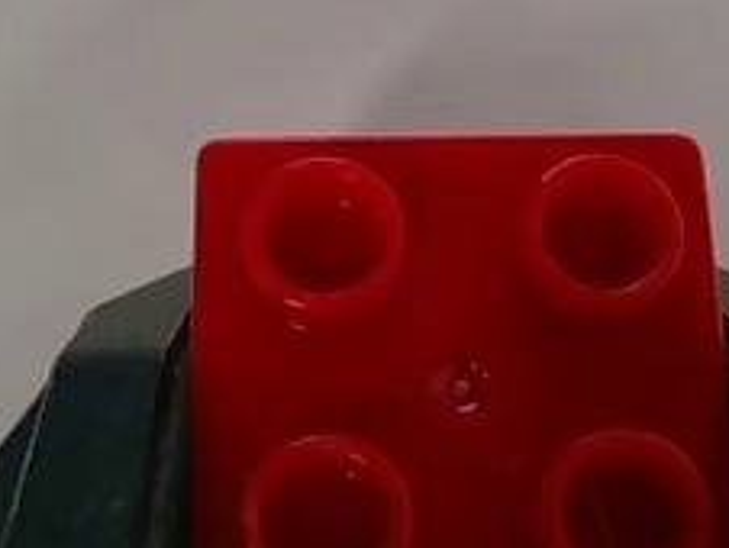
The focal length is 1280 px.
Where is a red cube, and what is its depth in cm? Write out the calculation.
Pixel: (462, 372)
Edges: (191, 409), (726, 401)
Size in pixels = √((726 - 191)² + (409 - 401)²) = 535 px
Physical size ≈ 3.1 cm
Depth = focal length × physical size / size in pixels = 1280 × 3.1 / 535 = 7.4 cm
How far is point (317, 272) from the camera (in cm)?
7.9
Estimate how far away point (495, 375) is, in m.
0.075
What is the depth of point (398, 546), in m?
0.070
